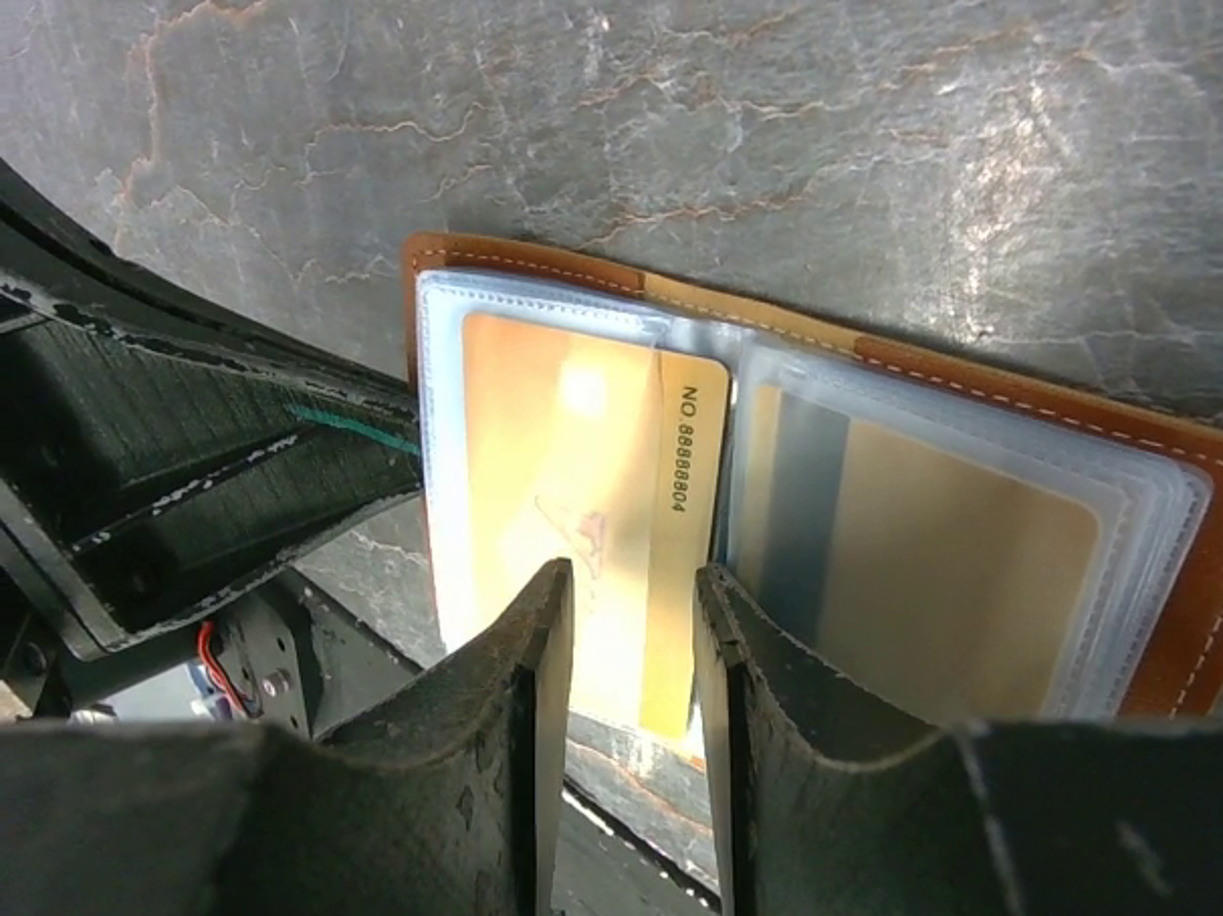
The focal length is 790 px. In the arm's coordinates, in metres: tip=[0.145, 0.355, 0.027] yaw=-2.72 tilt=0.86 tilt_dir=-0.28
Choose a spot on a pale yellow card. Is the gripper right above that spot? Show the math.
Pale yellow card: pixel (677, 525)
Spot straight below the gripper: (655, 566)
Offset right in the picture ≈ 0.005 m
Offset up in the picture ≈ 0.010 m
Picture right, in the arm's axes = (cos(yaw), sin(yaw)) = (cos(-2.72), sin(-2.72)) = (-0.912, -0.409)
Picture up, in the arm's axes = (-sin(yaw), cos(yaw)) = (0.409, -0.912)
Move = offset right × picture right + offset up × picture up = 0.005 × (-0.912, -0.409) + 0.010 × (0.409, -0.912) = (0.000, -0.011) m
New position = tip + move = (0.145, 0.355) + (0.000, -0.011) = (0.145, 0.344) m
Length of the move = √(0.000² + (-0.011)²) = 0.011 m
Lined up (within 0.02 m)? 0.011 < 0.02, so yes
